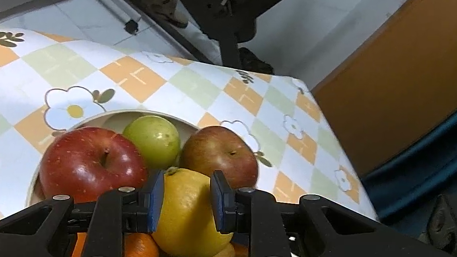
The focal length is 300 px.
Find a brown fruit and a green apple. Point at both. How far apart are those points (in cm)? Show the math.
Brown fruit: pixel (214, 147), depth ≈ 21.5 cm
Green apple: pixel (155, 136), depth ≈ 20.9 cm
Gap in the image plane ≈ 4.3 cm
Depth gap = 21.5 − 20.9 = 0.6 cm
Straight-line distance = √(gap in the image plane² + depth gap²) = √(4.3² + 0.6²) = 4.3 cm
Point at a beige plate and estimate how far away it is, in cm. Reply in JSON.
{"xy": [115, 120], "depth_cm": 22.6}
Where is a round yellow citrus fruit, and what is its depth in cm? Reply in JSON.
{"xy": [186, 231], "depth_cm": 15.1}
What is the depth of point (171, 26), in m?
1.29
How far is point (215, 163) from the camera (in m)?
0.21
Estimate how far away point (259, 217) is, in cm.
8.5
